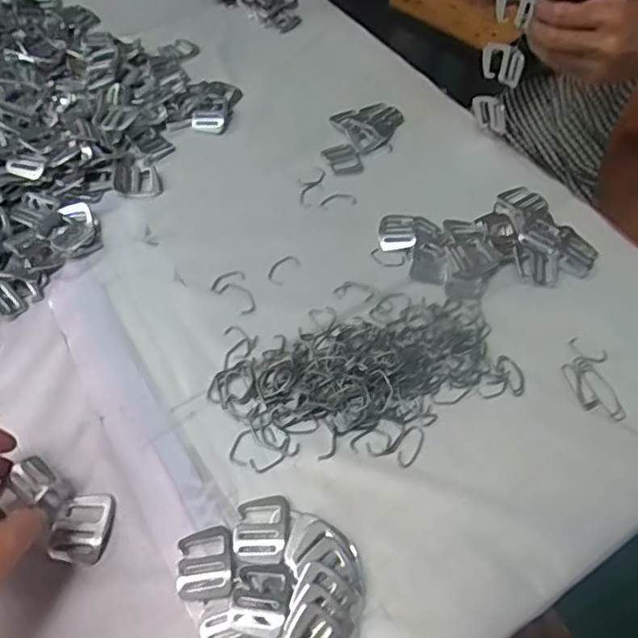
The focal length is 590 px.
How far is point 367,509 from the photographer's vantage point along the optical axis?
1.361ft

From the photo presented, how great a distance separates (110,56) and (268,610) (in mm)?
610

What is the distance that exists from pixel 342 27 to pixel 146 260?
0.44m

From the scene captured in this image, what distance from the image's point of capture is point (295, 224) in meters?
0.57

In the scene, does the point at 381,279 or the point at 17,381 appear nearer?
the point at 17,381

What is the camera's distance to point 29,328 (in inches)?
19.27

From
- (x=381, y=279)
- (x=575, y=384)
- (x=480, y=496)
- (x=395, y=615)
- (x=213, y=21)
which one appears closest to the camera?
(x=395, y=615)

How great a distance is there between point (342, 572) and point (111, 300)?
0.30 m

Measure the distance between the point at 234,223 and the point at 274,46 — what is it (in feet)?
0.97

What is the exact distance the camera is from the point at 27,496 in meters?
0.39

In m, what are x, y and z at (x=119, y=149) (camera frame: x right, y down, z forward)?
(-0.205, -0.173, 0.602)

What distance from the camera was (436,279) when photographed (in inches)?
20.84

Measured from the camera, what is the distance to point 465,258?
0.53m

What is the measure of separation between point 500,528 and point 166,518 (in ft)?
0.77

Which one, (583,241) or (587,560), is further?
(583,241)

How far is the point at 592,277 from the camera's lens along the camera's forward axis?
541mm

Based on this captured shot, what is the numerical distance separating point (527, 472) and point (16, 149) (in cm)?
52.9

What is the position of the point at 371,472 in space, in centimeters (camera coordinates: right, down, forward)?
(3.8, 11.3, 43.4)

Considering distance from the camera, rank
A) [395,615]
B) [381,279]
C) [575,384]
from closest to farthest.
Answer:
[395,615] < [575,384] < [381,279]

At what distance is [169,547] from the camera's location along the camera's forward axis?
15.62 inches

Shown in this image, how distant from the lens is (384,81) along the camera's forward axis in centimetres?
68.5

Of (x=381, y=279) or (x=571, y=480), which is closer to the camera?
(x=571, y=480)

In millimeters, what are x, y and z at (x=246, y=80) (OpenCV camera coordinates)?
(-84, -278, 686)
